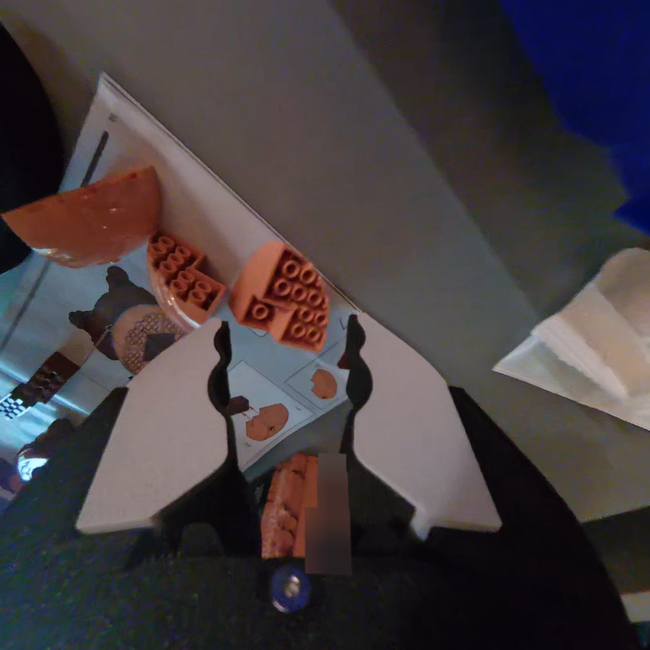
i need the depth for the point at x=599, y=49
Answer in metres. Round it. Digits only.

0.08

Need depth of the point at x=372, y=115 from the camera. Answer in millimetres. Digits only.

132

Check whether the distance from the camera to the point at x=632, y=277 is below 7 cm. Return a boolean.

false

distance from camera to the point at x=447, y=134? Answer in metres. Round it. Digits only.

0.13

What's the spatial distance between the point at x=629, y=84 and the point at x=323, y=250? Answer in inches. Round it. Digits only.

4

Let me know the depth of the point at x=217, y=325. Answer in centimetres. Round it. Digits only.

12

